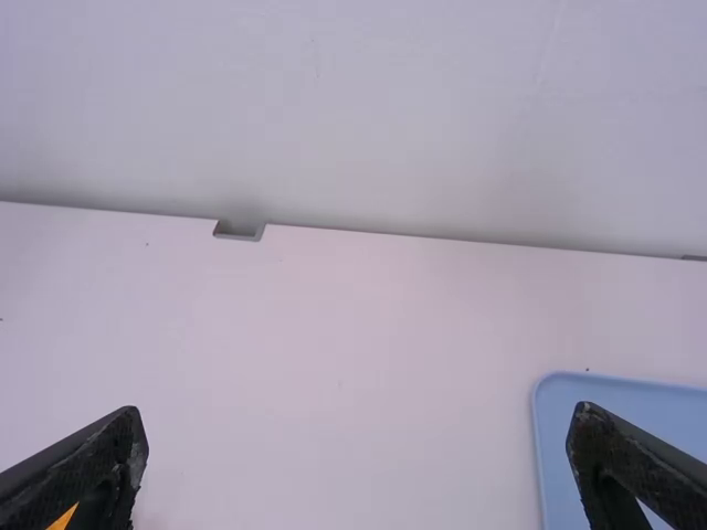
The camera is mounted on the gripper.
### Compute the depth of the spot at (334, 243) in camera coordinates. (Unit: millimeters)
550 mm

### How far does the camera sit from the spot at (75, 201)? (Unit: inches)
24.6 in

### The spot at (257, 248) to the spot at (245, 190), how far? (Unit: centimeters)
8.2 cm

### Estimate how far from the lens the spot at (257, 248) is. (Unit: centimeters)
54.6 cm

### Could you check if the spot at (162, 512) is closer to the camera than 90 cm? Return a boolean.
true

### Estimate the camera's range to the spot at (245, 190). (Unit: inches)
22.2 in

